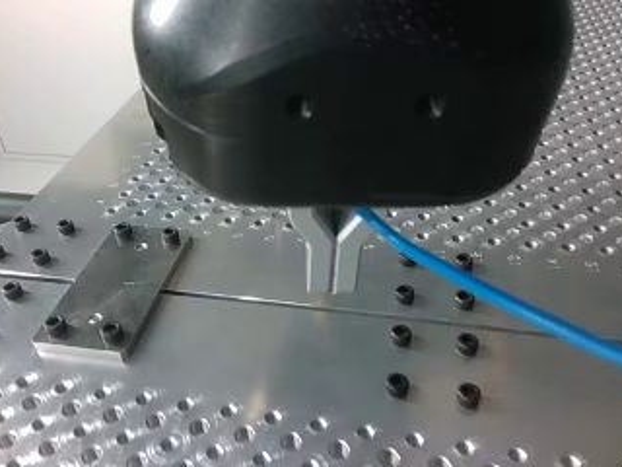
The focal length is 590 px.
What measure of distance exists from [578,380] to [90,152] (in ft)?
1.194

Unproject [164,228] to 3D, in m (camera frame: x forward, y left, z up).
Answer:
(0.351, 0.088, 0.003)

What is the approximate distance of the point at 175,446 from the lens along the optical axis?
0.795 ft

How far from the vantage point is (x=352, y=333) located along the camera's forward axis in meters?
0.292

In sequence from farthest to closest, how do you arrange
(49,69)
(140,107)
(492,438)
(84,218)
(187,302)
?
(49,69) > (140,107) > (84,218) > (187,302) > (492,438)

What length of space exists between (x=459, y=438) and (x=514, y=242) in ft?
0.462

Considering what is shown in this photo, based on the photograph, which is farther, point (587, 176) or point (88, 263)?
point (587, 176)

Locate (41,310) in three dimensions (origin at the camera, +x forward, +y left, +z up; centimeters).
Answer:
(31.0, 14.4, -4.1)

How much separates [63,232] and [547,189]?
0.308 metres

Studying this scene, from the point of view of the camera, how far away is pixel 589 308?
301mm

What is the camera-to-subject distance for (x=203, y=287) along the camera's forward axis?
1.057 ft

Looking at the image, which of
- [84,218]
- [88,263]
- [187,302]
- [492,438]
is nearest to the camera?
[492,438]

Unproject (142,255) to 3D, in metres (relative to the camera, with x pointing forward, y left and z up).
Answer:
(0.339, 0.097, -0.013)

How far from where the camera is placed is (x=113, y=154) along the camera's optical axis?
446 millimetres

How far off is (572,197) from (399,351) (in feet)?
0.577

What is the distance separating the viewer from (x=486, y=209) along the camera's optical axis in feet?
1.220

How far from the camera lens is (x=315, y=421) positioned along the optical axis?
25.1 cm

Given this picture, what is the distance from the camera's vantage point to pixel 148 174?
0.422 m

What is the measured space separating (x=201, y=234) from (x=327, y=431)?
0.522 ft

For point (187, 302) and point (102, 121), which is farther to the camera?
point (102, 121)

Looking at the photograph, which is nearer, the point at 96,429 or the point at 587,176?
the point at 96,429

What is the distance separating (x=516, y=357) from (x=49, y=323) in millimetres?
227

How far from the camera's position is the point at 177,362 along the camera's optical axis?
27.9 cm
